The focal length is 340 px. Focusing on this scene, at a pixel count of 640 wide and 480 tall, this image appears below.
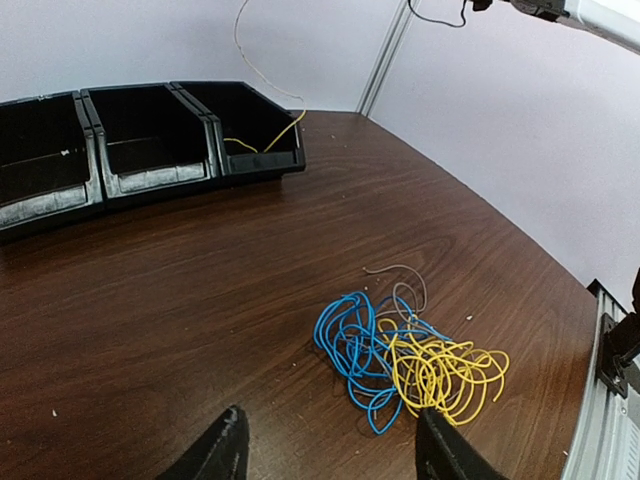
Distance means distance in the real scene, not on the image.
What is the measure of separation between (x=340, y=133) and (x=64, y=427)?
0.626 m

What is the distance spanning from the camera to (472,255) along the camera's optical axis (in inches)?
17.57

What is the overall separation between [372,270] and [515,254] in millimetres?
310

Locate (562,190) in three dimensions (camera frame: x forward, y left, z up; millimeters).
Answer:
(562, -475, 121)

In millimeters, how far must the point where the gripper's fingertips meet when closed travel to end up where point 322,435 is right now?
128

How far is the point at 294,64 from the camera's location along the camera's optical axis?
0.619m

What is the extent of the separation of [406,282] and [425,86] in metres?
0.576

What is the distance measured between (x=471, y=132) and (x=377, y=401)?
64.1 cm

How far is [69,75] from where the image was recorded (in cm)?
34.7

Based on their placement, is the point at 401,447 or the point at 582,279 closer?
the point at 401,447

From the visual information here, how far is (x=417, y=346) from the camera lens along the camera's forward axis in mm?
229

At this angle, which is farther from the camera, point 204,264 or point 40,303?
point 204,264

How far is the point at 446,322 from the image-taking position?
1.065 feet

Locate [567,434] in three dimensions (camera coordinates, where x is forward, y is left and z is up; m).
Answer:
(0.250, -0.247, -0.190)

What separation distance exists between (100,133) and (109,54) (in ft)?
0.867

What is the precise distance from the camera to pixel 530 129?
22.66 inches

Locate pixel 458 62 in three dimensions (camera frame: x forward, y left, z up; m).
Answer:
(0.638, -0.293, 0.421)

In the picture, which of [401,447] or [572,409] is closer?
[401,447]

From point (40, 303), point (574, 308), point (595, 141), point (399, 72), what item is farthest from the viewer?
point (399, 72)

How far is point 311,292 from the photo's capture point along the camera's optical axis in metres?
0.298

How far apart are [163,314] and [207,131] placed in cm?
18.9

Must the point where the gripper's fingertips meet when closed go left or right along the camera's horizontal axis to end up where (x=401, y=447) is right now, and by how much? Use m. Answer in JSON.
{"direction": "right", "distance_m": 0.051}

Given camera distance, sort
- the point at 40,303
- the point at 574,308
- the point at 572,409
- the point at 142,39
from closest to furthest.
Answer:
1. the point at 40,303
2. the point at 572,409
3. the point at 142,39
4. the point at 574,308

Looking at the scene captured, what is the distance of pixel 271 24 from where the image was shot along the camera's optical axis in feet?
1.699

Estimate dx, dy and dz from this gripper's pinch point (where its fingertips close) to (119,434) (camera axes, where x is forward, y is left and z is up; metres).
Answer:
(0.060, 0.126, -0.057)

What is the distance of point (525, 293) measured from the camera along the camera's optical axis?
0.422m

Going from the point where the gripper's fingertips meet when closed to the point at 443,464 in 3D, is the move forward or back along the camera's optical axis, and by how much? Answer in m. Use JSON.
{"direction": "back", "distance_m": 0.026}
